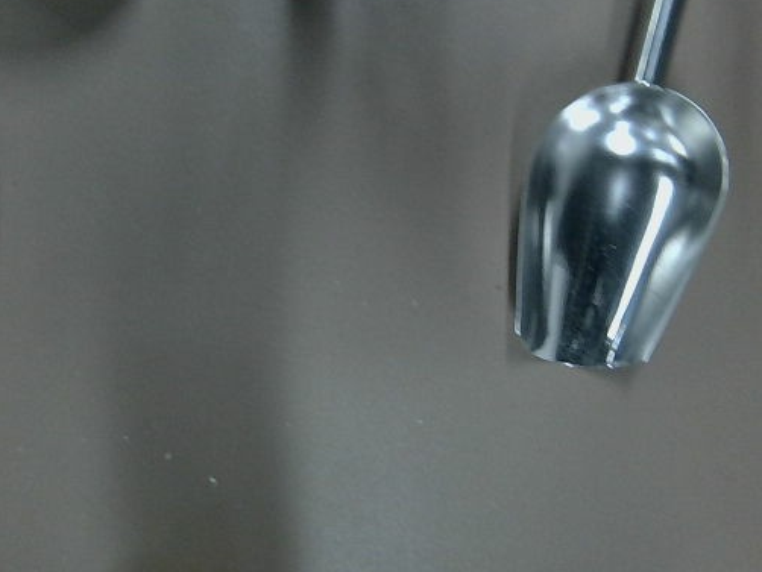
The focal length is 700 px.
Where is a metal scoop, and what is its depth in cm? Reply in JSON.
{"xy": [626, 184], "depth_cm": 34.7}
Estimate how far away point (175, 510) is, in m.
0.371
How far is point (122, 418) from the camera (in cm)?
37.0
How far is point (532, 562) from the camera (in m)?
0.377
